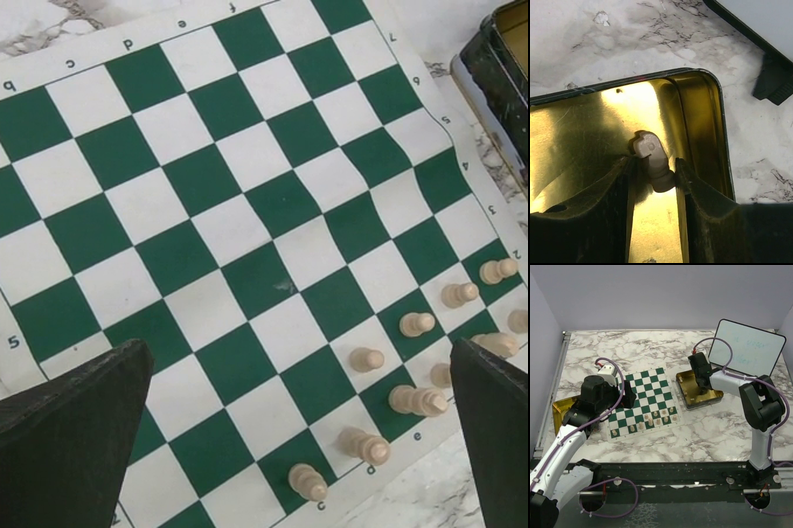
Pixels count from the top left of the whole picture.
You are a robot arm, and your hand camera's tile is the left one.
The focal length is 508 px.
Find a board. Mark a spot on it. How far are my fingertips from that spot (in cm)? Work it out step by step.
Where the fingertips would meet: pixel (298, 350), depth ≈ 14.9 cm
Board: pixel (209, 210), depth ≈ 31.3 cm
Ahead = object depth − fingertip depth = 31.3 − 14.9 = 16.4 cm
Right of the fingertips ≈ -6.3 cm
Down from the fingertips ≈ -6.5 cm
Total distance = √(ahead² + right² + down²) = √(16.4² + (-6.3)² + (-6.5)²) = 18.7 cm
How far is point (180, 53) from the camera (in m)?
0.324
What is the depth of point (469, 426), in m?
0.132
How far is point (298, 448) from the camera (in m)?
0.305
